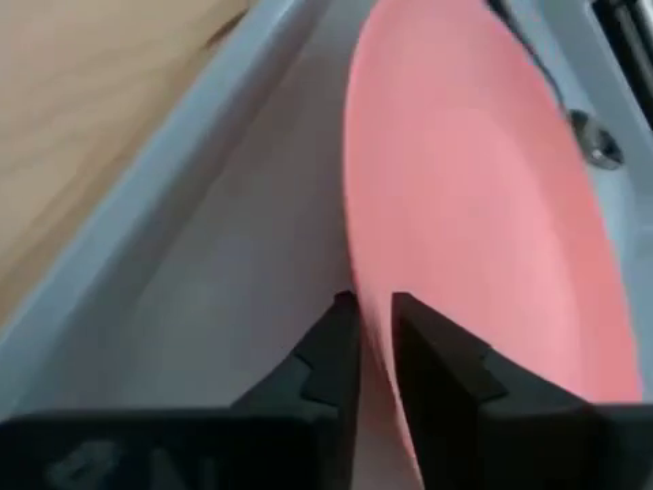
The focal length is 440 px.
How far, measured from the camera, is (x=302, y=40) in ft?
0.49

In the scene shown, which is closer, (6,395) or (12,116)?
(6,395)

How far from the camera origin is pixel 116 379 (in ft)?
0.33

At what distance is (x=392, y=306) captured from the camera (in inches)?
4.09

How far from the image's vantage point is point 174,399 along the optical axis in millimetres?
109

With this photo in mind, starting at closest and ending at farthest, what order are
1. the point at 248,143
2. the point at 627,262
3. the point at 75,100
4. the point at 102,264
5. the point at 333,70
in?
1. the point at 102,264
2. the point at 75,100
3. the point at 248,143
4. the point at 333,70
5. the point at 627,262

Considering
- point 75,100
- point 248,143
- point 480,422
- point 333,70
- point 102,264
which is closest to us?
point 480,422

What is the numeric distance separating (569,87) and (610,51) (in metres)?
0.04

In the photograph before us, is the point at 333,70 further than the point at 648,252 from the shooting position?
No

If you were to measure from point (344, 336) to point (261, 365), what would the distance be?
51 mm

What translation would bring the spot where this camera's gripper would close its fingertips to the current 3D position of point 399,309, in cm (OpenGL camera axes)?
(0.3, 0.4, 1.0)

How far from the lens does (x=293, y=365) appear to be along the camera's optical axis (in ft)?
0.23

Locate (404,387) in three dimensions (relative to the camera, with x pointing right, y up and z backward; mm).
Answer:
(17, -31, -95)

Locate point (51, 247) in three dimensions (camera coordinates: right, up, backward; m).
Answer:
(-0.062, 0.000, -0.099)

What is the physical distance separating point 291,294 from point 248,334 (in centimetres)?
1.8

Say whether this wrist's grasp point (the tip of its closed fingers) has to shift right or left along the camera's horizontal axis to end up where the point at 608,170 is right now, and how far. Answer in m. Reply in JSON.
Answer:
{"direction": "right", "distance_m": 0.195}

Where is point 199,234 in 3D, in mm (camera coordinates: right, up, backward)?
(-33, 3, -117)

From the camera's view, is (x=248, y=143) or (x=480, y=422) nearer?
(x=480, y=422)

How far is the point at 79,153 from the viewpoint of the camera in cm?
10.5

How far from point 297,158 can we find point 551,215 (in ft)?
0.49

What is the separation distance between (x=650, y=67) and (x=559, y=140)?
227mm

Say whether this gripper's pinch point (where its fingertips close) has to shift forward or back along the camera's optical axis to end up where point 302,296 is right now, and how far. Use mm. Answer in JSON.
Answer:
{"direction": "forward", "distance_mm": 27}

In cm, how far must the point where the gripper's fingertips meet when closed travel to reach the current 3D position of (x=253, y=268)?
4.0

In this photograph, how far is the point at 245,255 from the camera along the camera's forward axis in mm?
125

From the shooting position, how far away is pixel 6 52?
3.88 inches

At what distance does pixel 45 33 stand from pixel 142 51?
0.02 metres

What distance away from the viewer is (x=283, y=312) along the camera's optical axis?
131mm
